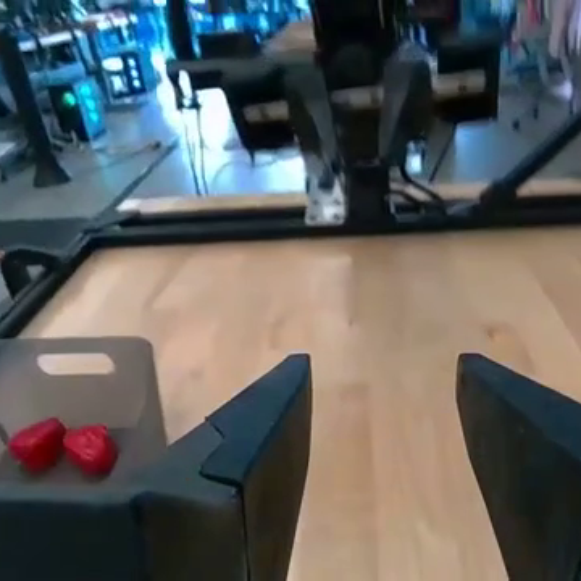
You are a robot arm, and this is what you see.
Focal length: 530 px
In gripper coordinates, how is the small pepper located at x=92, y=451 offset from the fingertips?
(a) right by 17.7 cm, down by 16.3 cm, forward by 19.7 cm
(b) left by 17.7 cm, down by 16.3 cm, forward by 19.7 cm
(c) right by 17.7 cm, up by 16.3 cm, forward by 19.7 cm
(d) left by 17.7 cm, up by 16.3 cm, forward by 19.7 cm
(b)
